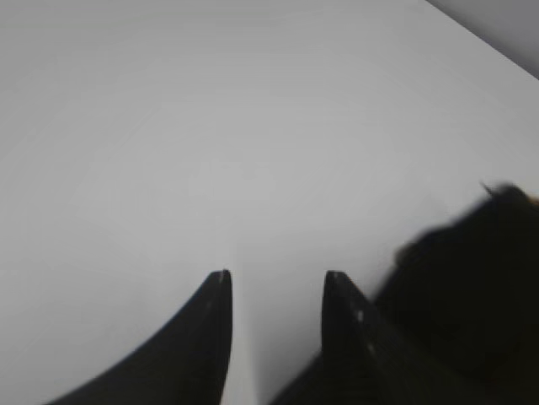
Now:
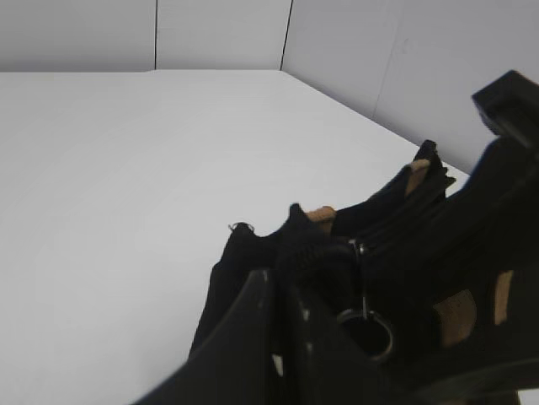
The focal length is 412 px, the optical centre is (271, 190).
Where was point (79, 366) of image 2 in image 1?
hidden
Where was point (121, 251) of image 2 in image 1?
[272, 190]
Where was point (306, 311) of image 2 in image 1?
on the gripper
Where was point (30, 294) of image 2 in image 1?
[180, 219]
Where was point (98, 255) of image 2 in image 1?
[248, 189]
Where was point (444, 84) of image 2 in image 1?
out of view
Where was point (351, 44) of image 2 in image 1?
out of view
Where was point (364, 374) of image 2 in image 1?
on the gripper
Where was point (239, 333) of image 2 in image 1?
on the gripper
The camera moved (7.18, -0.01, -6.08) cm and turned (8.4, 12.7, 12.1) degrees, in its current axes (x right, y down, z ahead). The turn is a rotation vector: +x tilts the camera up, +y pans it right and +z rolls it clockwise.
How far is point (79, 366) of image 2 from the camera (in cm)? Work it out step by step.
Same point in image 1: hidden, so can't triangulate
Depth by eye ≈ 27.9 cm
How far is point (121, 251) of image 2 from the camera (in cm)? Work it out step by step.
Same point in image 1: (272, 190)
Lens distortion: small
Corrected for the turn = (272, 190) rotated by (-8.4, -12.7, -12.1) degrees = (186, 261)
Parallax in x = 186 − 121 = 65 px
Pixels from centre = 186 − 271 = -85 px
Depth = (focal length × move right − pixels from centre × move ahead) / parallax = (412 × 7.18 − (-85) × (-6.08)) / 65 = (2958.16 − 516.8) / 65 = 2441.36 / 65 = 37.6 cm
